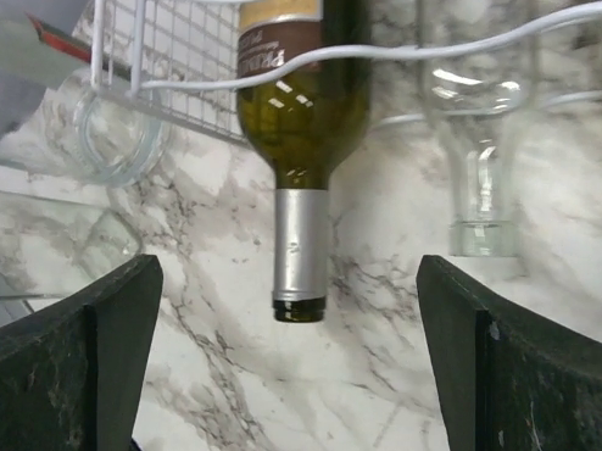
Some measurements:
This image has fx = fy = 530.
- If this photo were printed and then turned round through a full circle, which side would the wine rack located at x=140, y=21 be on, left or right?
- left
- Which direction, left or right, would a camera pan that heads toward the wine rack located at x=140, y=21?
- left
